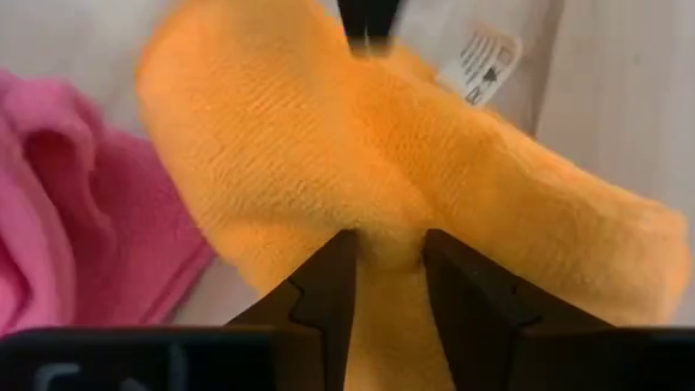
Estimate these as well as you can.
| the white care label at pixel (475,72) alignment move from the gripper axis | right by 1.5 inches / up by 1.6 inches |
| the pink cloth at pixel (94,252) from fingertips, gripper axes | left by 4.0 inches / down by 0.6 inches / forward by 0.7 inches |
| lateral correction for the orange towel at pixel (316,140) | left by 0.9 inches |
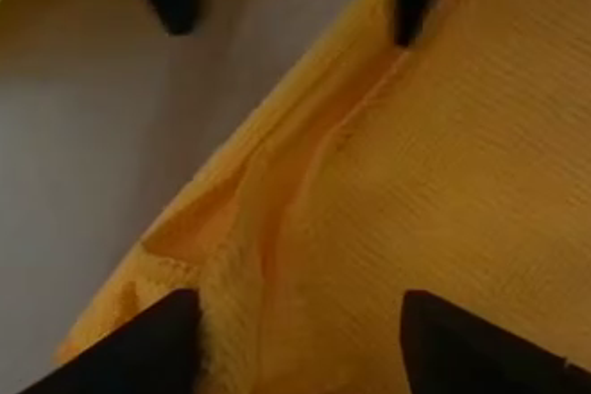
| the soft yellow microfiber towel at pixel (531,169) alignment move from the gripper axis | right by 1.9 inches / up by 1.0 inches |
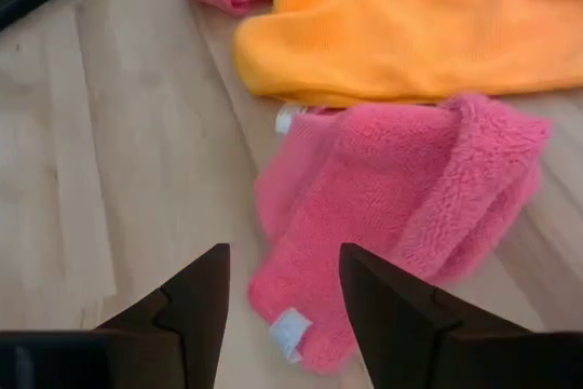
| the pink cloth at pixel (405,179) alignment move from the gripper axis | right by 2.6 inches / up by 0.0 inches |
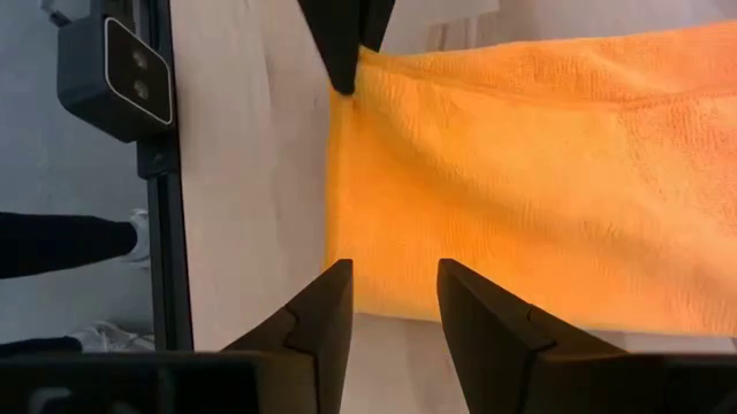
| the orange towel at pixel (533,156) alignment move from the gripper axis | right by 2.7 inches / up by 0.7 inches |
